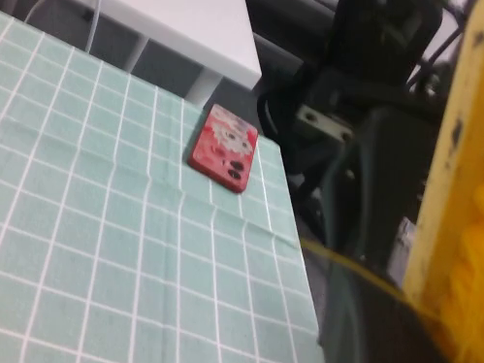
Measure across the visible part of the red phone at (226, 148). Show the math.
Actual size ≈ 7.8 cm
Edges: (197, 135), (252, 161)
Size in the image = √((252 - 197)² + (161 - 135)²) = 61 px
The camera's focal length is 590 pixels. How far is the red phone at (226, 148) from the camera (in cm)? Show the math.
Distance from the camera = focal length × actual size / size in the image = 590 × 7.8 / 61 = 75.4 cm
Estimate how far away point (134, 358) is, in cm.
43.7
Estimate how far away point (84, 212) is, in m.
0.525
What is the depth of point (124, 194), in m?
0.571
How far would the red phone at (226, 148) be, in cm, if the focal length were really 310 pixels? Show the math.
Distance from the camera = focal length × actual size / size in the image = 310 × 7.8 / 61 = 39.6 cm
